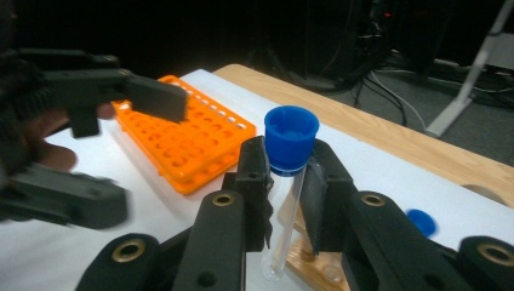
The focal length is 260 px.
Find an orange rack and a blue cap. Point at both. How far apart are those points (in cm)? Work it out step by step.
Orange rack: pixel (189, 148), depth: about 32.5 cm
Blue cap: pixel (291, 124), depth: about 7.4 cm
Offset in the image plane: about 9.3 cm
Depth offset = 32.5 - 7.4 = 25.1 cm
Total distance = sqrt(offset in the image plane^2 + depth offset^2) = sqrt(9.3^2 + 25.1^2) = 26.8 cm
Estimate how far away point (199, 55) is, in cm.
137.9
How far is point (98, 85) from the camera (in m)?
0.163
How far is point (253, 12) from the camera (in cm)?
145.3
